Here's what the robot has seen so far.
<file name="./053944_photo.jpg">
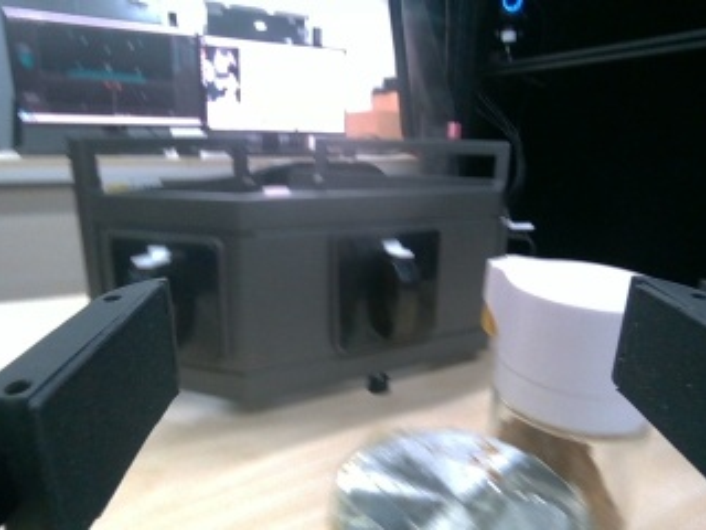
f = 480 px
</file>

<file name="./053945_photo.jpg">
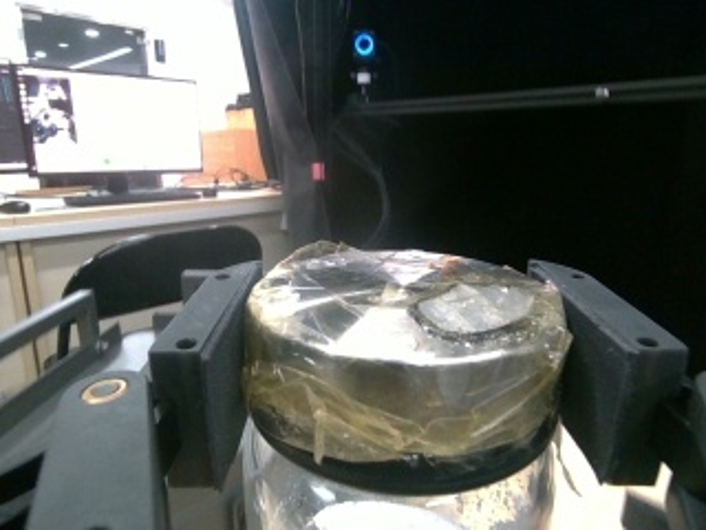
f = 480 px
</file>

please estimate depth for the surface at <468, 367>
0.07 m.
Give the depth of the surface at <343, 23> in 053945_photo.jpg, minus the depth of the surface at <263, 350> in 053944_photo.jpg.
1.32 m.
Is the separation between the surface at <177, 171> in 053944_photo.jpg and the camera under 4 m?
Yep.
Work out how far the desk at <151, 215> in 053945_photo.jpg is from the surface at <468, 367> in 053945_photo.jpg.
1.66 m.
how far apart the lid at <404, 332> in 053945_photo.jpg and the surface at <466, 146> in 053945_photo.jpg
1.49 m.
